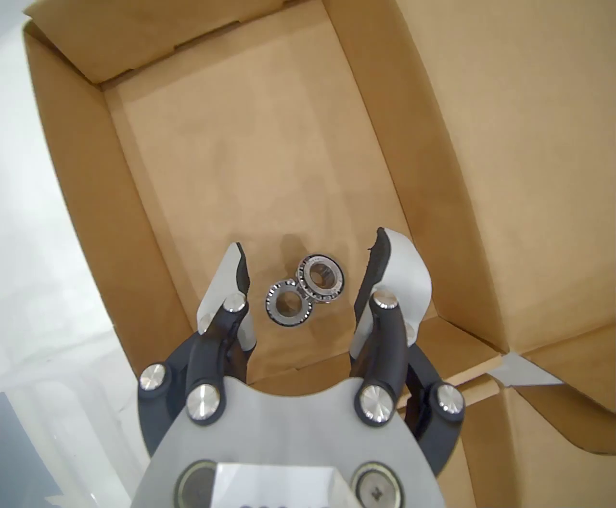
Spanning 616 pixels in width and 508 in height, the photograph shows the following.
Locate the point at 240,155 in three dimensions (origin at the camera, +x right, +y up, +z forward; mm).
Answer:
(-47, 70, 180)

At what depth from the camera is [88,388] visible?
199mm

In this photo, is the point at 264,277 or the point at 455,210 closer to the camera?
the point at 455,210

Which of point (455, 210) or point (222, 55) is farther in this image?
point (222, 55)

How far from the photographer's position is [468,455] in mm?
174

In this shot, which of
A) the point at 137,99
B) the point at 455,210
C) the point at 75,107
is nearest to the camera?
the point at 455,210

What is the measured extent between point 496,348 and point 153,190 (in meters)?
0.27

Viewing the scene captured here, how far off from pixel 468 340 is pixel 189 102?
10.56 inches

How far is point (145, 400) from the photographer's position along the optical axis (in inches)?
2.55

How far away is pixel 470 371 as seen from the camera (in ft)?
0.41

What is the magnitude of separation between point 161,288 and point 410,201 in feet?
0.65

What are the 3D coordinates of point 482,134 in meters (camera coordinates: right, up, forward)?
(0.094, 0.056, 0.111)

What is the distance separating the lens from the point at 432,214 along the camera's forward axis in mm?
146

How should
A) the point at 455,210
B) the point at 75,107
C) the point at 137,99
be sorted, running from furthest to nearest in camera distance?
the point at 137,99 → the point at 75,107 → the point at 455,210

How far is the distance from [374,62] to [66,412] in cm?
40.2

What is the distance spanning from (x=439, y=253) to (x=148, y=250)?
214mm

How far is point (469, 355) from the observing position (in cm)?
13.4

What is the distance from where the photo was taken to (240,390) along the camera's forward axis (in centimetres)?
6.0

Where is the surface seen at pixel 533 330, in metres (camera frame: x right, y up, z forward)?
(0.129, -0.048, 0.115)

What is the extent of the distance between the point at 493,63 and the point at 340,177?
0.11 meters

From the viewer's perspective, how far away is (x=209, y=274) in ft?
0.61

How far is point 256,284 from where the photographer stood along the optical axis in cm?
18.5

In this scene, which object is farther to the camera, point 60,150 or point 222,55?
point 222,55
